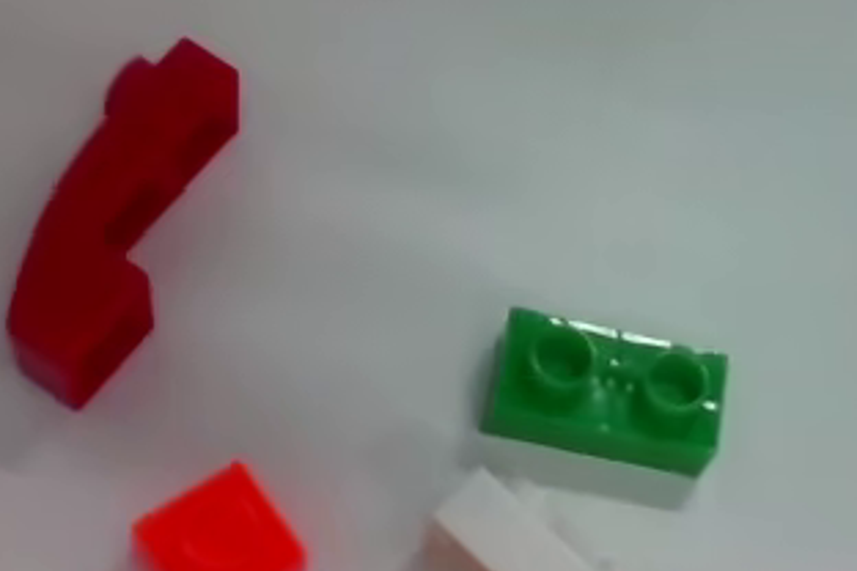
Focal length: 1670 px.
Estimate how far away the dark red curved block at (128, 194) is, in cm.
22.2
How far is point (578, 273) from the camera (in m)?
0.24
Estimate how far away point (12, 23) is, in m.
0.23
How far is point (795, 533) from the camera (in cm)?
23.3
